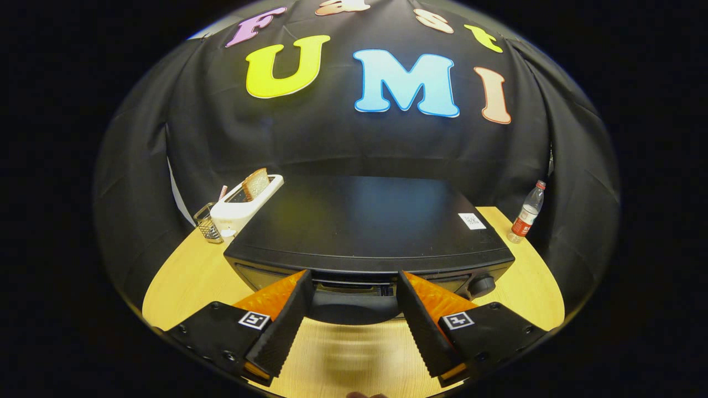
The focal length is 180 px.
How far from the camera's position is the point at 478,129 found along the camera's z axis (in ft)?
1.61

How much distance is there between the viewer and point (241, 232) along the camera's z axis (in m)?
0.16

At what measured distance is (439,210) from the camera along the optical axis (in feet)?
0.71

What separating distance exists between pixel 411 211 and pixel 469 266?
10.7 centimetres

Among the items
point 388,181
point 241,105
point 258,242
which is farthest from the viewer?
point 241,105

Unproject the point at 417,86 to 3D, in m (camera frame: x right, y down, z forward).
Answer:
(0.189, -0.424, 0.429)

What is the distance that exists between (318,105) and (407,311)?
1.911 feet

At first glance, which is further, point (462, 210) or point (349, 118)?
point (349, 118)

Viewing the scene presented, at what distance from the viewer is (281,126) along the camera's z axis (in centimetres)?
48.6

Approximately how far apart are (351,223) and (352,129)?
1.385 ft

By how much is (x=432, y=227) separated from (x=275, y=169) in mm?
544

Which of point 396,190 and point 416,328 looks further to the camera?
point 396,190

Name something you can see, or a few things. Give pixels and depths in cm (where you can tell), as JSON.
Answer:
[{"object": "toaster oven", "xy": [368, 226], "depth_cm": 18.6}, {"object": "white toaster", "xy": [243, 204], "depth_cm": 26.6}, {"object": "table", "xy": [182, 276]}]

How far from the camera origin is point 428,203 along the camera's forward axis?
236 millimetres

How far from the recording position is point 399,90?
0.44 metres

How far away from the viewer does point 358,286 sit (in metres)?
0.14

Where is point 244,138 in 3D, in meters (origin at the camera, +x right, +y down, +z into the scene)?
(-0.401, -0.254, 0.488)

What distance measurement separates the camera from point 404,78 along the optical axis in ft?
1.36
